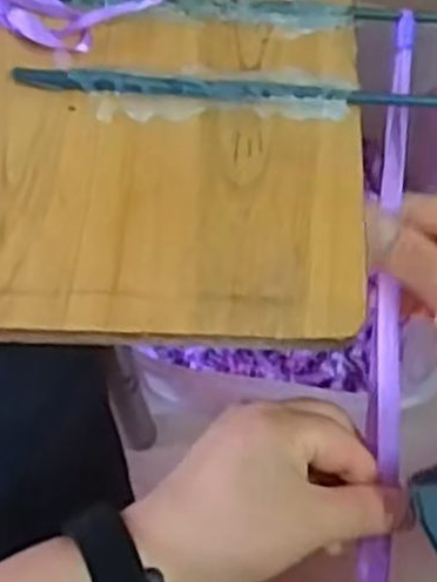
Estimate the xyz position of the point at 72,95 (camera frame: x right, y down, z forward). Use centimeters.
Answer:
(-6.6, -8.8, 39.8)

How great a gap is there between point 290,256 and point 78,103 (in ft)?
0.39

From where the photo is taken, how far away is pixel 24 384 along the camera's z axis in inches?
21.31

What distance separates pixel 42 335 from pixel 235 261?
0.08m

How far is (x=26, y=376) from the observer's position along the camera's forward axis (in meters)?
0.54

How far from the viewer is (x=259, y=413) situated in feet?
1.36

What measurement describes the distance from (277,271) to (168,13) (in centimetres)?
13.8

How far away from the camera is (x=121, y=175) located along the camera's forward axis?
388 millimetres

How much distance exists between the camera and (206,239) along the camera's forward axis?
1.243 ft

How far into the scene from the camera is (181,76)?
15.72 inches

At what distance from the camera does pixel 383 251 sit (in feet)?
1.33

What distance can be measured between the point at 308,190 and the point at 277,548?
15.5 cm

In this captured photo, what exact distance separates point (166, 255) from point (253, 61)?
0.347ft

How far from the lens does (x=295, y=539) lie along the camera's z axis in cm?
40.4

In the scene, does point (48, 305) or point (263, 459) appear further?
point (263, 459)

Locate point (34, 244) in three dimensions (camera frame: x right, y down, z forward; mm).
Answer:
(-77, -20, 377)

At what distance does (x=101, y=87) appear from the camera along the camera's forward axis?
39.6 cm

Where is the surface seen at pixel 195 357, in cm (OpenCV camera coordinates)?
(-2.6, 7.4, 103.7)

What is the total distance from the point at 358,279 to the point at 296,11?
0.455 feet
